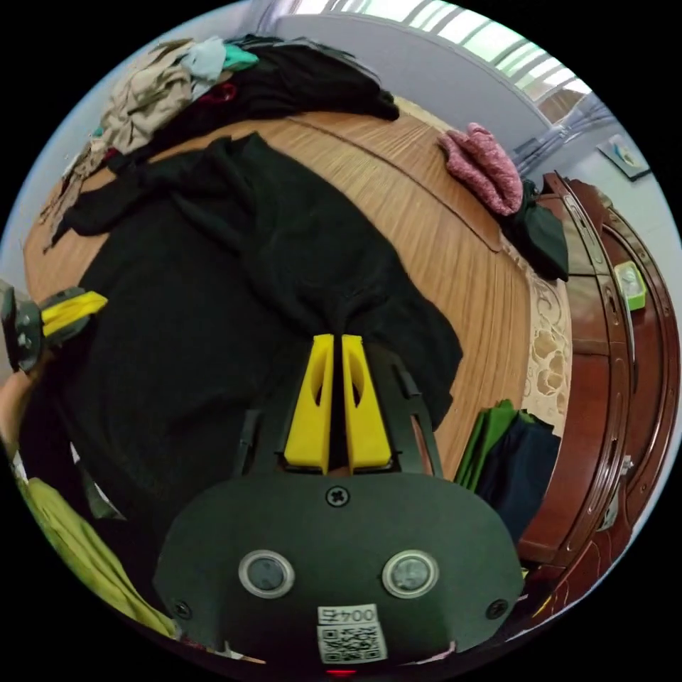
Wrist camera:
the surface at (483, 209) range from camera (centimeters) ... 49.5
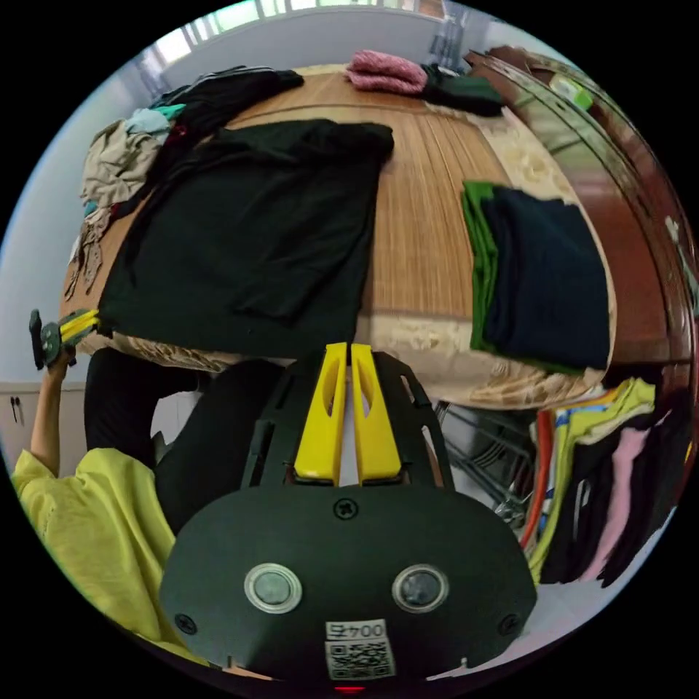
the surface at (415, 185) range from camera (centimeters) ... 34.5
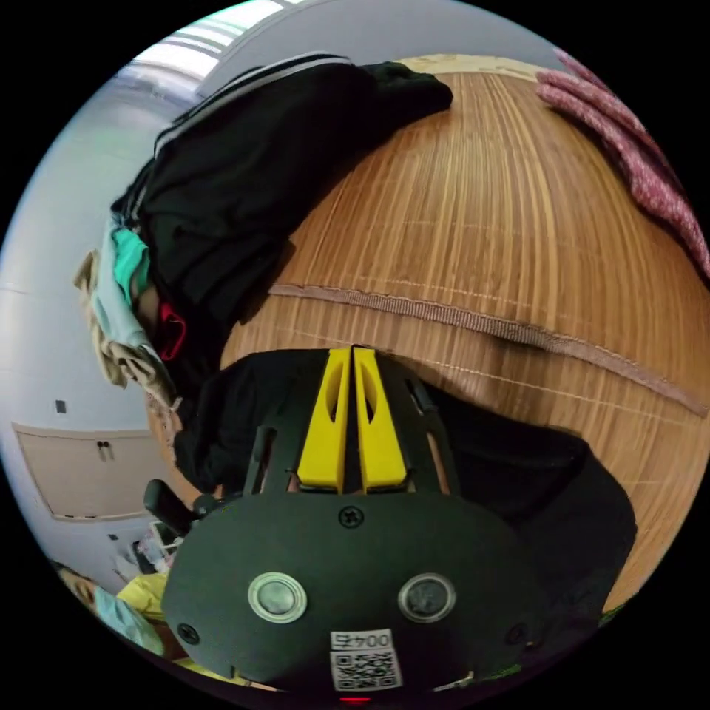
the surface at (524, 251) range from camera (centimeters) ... 13.1
